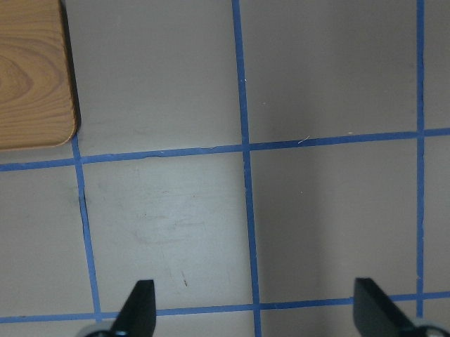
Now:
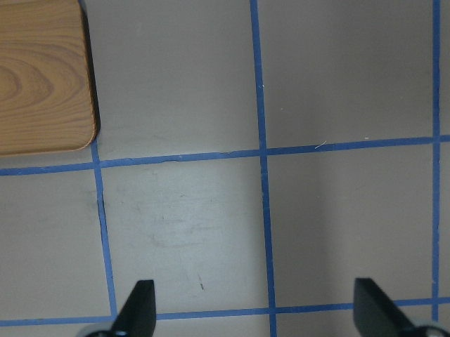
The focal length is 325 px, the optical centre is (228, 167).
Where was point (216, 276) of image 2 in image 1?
[200, 272]
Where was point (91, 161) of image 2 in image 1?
[71, 156]
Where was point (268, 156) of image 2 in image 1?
[251, 152]
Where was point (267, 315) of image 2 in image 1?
[251, 311]
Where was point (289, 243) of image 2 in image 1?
[273, 239]
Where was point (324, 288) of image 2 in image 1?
[308, 284]
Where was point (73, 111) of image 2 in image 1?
[53, 106]
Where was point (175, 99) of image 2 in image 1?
[156, 93]
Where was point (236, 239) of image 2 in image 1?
[219, 235]
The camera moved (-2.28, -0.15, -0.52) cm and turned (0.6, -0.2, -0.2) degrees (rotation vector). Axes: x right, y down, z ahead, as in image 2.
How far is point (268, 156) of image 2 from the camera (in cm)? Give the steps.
Same point in image 1: (251, 152)
Lens distortion: small
With the camera's turn undone = (251, 152) rotated by (-0.6, 0.2, 0.2) degrees = (252, 155)
Disparity in x = 252 - 268 = -16 px
Pixels from centre = 252 - 228 = 24 px
Depth = (focal length * move right - pixels from centre * move ahead) / disparity = (325 * (-2.28) - 24 * (-0.52)) / (-16) = (-741 - (-12.48)) / (-16) = -728.52 / (-16) = 45.5 cm
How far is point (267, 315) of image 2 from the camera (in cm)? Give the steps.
Same point in image 1: (251, 311)
Lens distortion: small
With the camera's turn undone = (251, 311) rotated by (-0.6, 0.2, 0.2) degrees = (252, 315)
Disparity in x = 252 - 267 = -15 px
Pixels from centre = 252 - 228 = 24 px
Depth = (focal length * move right - pixels from centre * move ahead) / disparity = (325 * (-2.28) - 24 * (-0.52)) / (-15) = (-741 - (-12.48)) / (-15) = -728.52 / (-15) = 48.6 cm
